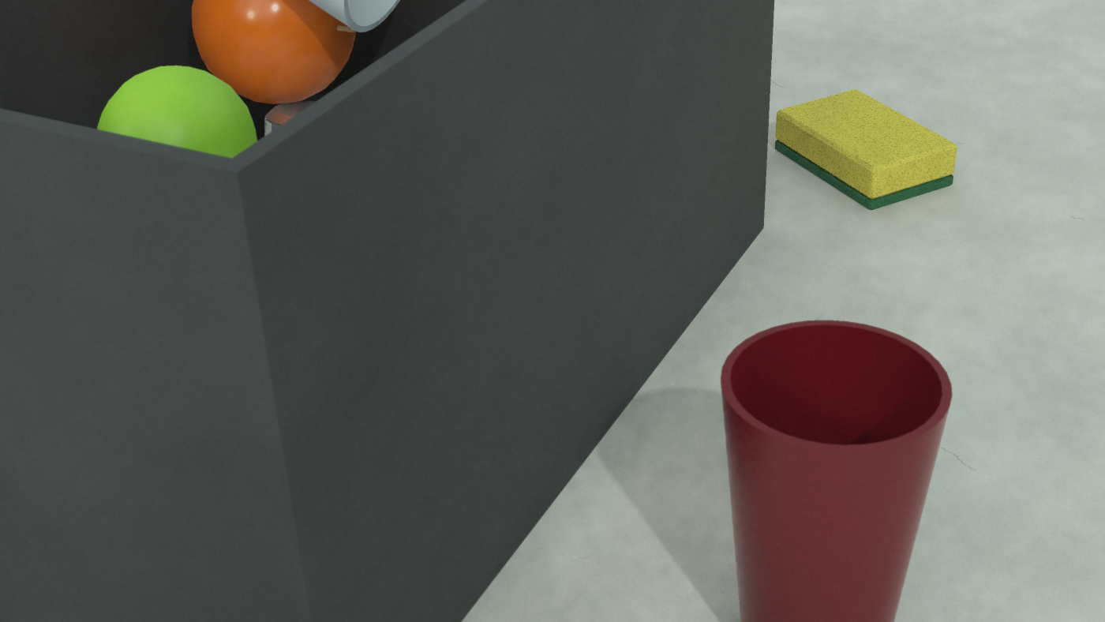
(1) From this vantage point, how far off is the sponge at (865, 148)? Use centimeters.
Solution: 79.5 cm, roughly.
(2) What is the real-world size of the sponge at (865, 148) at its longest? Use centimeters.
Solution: That's around 9.7 cm.
